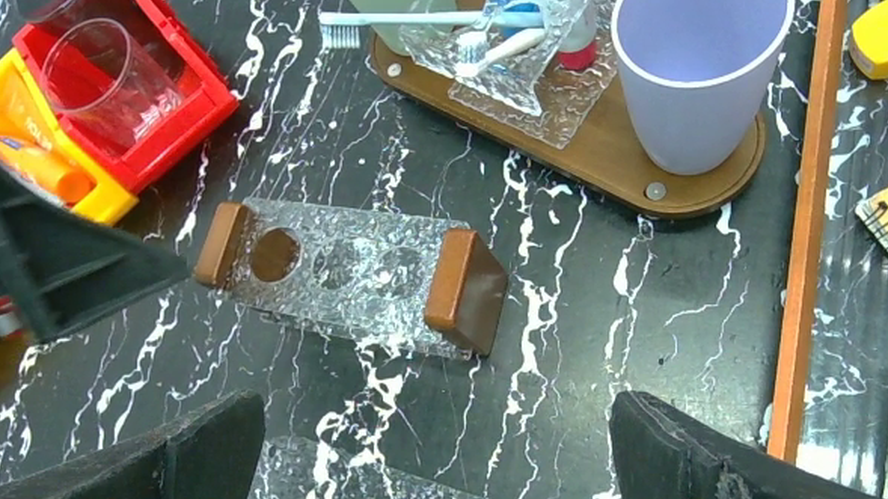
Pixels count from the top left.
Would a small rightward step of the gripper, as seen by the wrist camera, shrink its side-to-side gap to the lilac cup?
Yes.
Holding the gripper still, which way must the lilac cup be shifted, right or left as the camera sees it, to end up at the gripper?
Left.
